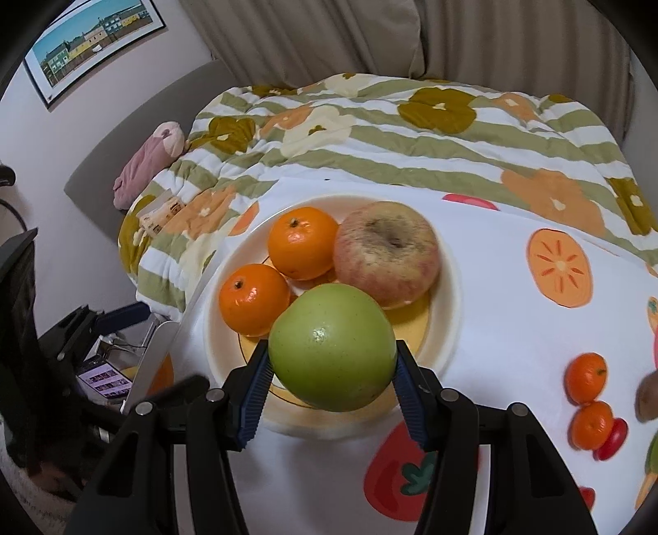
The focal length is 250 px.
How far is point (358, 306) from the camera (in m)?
0.098
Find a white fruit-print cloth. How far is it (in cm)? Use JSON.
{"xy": [513, 329], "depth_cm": 15.2}
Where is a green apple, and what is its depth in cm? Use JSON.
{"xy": [331, 348], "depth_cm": 9.0}
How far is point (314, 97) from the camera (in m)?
0.920
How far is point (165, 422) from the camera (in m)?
0.062
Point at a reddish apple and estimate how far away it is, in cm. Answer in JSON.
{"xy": [386, 251], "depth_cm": 13.9}
